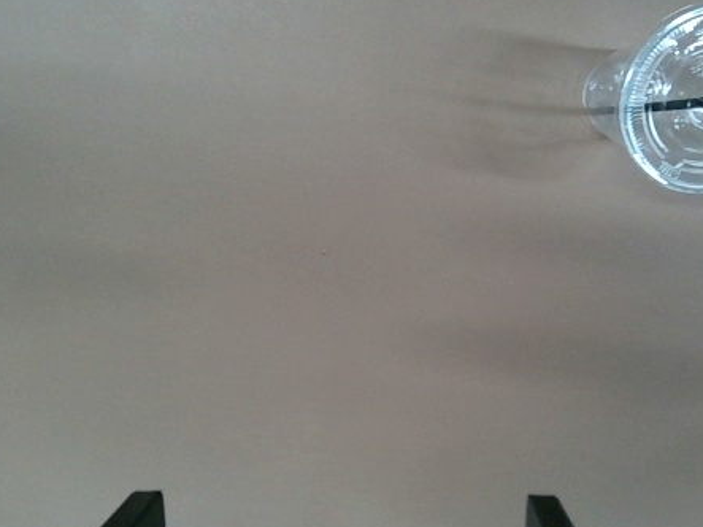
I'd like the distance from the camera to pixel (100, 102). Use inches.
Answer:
~19.1 in
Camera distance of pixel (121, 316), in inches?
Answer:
~21.1 in
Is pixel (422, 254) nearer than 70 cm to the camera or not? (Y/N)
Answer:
Y
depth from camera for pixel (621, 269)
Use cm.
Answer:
~49.2 cm
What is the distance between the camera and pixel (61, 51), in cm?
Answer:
~47.8 cm
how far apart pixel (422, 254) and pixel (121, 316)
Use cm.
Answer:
~26.3 cm
